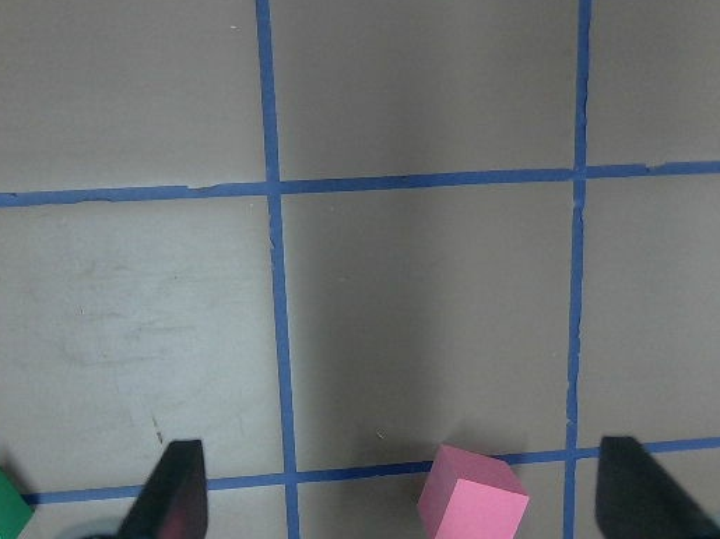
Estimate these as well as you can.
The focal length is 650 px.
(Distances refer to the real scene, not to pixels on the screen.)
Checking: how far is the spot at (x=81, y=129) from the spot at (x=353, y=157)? 198 mm
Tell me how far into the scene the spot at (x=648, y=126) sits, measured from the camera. 516 mm
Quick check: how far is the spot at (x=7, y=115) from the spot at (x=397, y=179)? 285 mm
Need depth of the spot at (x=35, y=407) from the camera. 503 mm
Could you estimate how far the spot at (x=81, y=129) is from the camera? 474 mm
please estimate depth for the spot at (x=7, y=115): 467 mm
